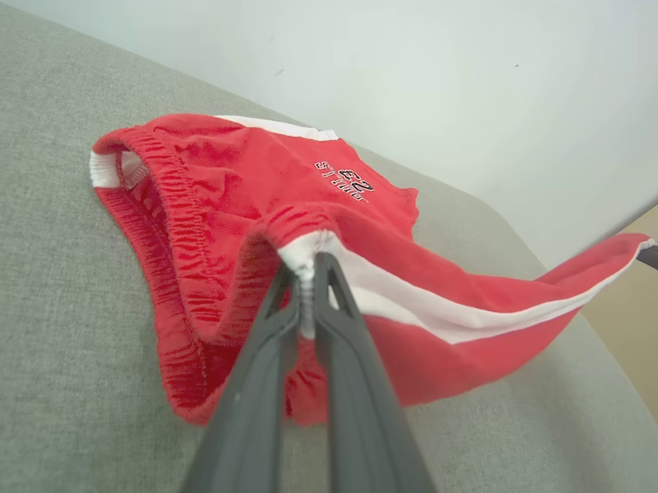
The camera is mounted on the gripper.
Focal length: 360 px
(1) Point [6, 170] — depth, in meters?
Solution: 0.162 m
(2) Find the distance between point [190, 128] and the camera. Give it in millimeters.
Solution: 242 mm
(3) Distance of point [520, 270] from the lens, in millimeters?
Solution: 519 mm
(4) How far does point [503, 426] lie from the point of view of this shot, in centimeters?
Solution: 26.7 cm
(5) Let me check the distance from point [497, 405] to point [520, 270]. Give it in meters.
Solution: 0.294 m
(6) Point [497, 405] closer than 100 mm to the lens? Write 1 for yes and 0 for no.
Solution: 0
